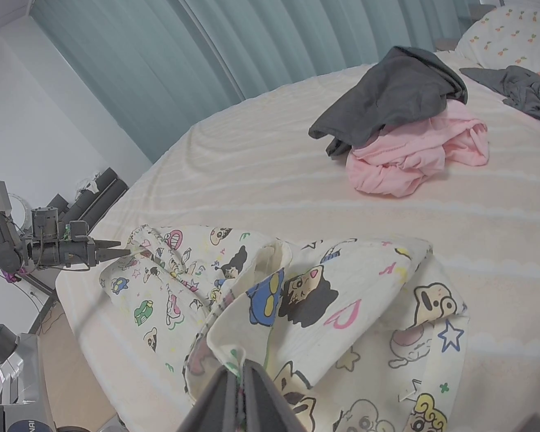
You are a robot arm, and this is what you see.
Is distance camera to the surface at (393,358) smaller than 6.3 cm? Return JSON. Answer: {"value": false}
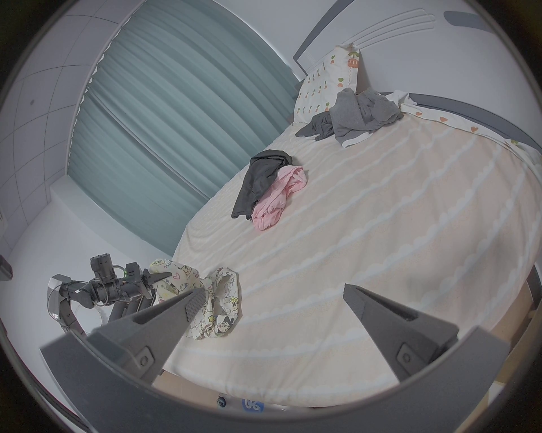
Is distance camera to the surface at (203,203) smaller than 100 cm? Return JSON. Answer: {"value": false}
